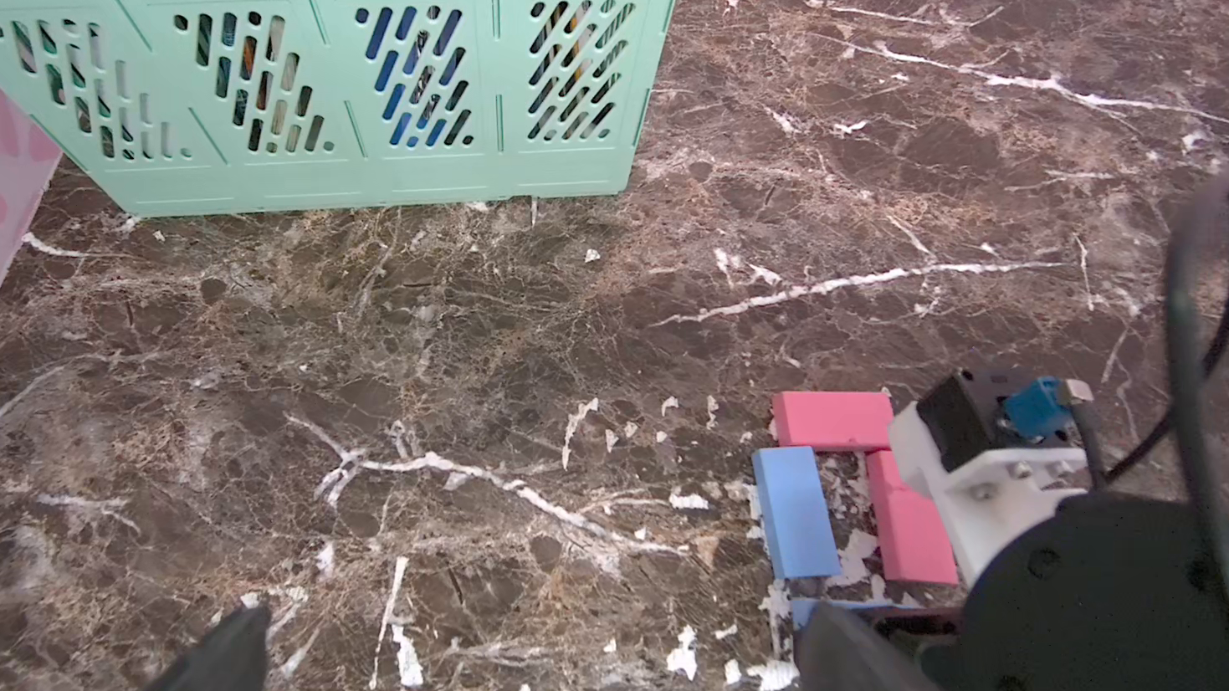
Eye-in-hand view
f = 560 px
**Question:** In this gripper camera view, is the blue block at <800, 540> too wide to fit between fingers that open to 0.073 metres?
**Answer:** No.

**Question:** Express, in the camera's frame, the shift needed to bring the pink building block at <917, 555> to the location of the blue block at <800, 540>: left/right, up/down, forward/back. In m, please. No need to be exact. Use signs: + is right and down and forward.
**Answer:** [-0.06, -0.01, 0.00]

